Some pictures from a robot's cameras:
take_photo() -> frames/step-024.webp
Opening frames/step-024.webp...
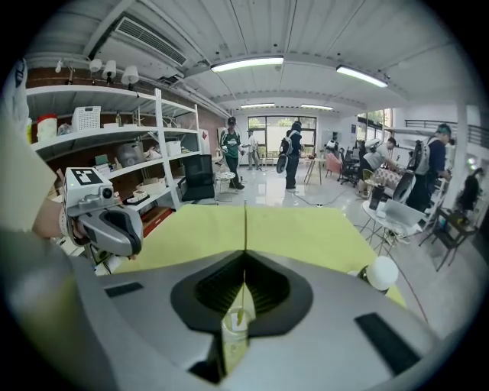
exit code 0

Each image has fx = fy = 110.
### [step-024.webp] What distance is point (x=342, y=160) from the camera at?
The camera is separated from point (x=342, y=160) by 8.5 feet.

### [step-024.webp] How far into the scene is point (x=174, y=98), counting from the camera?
The estimated depth of point (x=174, y=98) from the camera is 6.0 feet.

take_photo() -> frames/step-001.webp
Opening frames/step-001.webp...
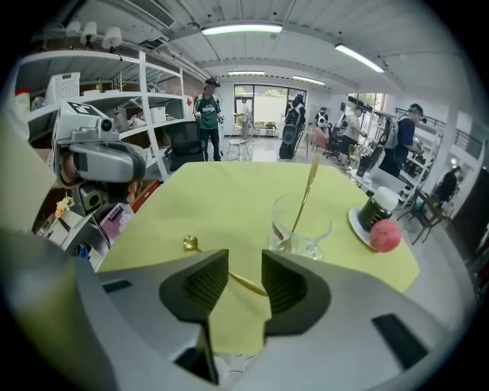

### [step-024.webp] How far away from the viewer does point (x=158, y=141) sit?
The camera sees point (x=158, y=141) at a depth of 3.8 feet.

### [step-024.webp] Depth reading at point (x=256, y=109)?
Point (x=256, y=109) lies at roughly 12.5 feet from the camera.

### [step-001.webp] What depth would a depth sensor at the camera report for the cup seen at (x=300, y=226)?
The distance from the camera to the cup seen at (x=300, y=226) comes out to 0.8 feet.

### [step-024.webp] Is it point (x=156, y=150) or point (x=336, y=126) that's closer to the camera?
In the depth comparison of point (x=156, y=150) and point (x=336, y=126), the closer one is point (x=156, y=150).

